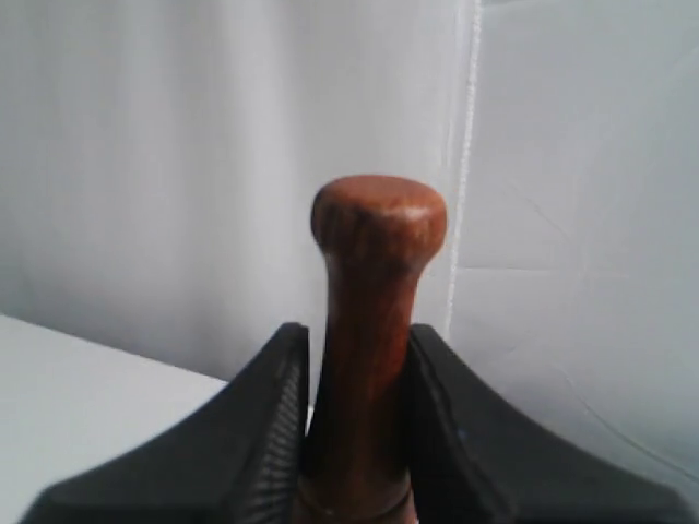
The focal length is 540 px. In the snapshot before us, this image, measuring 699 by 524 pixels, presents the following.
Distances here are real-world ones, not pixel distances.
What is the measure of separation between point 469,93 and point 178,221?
0.393 metres

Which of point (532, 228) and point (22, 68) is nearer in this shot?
point (532, 228)

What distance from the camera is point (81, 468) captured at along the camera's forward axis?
0.489 metres

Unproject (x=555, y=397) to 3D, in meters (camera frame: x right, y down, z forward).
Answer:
(0.216, 0.164, 0.565)

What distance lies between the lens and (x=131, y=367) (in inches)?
26.54

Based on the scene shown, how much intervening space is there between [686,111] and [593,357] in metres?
0.242

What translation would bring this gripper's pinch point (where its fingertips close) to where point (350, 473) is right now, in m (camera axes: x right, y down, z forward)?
(-0.001, 0.014, -0.010)

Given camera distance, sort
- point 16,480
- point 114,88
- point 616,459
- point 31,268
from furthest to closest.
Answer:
point 31,268 > point 114,88 > point 616,459 > point 16,480

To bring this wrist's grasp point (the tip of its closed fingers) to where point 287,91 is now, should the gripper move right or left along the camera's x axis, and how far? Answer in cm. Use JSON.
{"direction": "left", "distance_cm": 6.7}

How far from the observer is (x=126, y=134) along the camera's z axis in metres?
0.686

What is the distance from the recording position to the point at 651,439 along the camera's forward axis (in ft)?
1.738

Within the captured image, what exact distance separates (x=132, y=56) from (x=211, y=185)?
17.8 centimetres

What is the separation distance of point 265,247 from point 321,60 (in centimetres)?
22.6

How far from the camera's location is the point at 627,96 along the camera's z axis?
1.526 feet

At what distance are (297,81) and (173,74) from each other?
0.536 feet

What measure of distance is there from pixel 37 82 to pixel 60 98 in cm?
4.4

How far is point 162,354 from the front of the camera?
77.3cm

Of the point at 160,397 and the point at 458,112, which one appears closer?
the point at 458,112

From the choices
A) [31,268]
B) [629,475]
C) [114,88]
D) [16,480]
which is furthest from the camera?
[31,268]

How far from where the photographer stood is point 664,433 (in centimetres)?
52.3

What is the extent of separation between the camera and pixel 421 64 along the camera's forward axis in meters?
0.521

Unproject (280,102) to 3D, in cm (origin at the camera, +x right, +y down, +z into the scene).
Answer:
(-7.4, -15.1, 58.7)

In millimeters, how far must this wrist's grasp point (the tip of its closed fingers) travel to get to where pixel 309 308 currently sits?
532

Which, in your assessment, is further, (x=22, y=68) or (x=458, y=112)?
(x=22, y=68)

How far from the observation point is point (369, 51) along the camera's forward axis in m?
0.536

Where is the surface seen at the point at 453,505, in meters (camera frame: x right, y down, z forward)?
(0.014, 0.035, 0.071)

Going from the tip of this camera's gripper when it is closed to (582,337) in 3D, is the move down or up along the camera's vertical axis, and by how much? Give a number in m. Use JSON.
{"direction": "down", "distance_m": 0.063}
